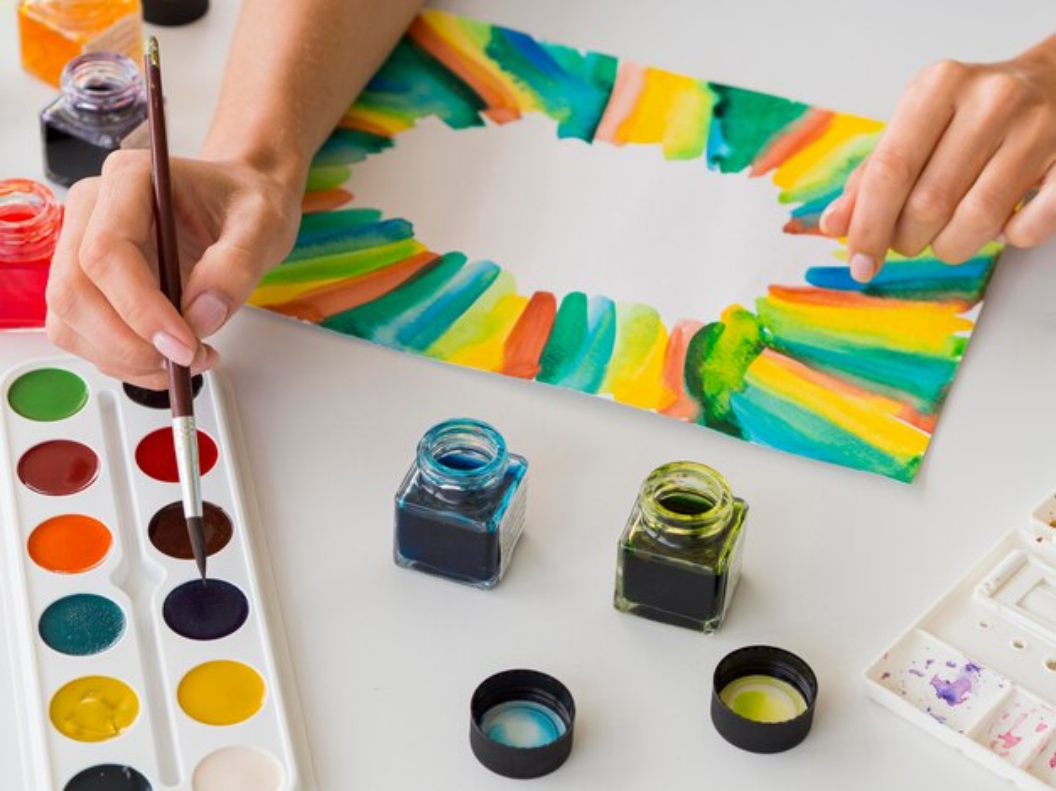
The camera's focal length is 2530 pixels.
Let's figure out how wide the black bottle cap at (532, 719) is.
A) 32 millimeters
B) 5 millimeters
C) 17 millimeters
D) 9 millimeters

A) 32 millimeters

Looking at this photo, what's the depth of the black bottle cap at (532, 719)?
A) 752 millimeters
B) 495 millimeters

A) 752 millimeters

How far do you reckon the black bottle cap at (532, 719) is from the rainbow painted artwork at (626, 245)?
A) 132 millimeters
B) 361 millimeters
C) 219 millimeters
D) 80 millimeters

C) 219 millimeters

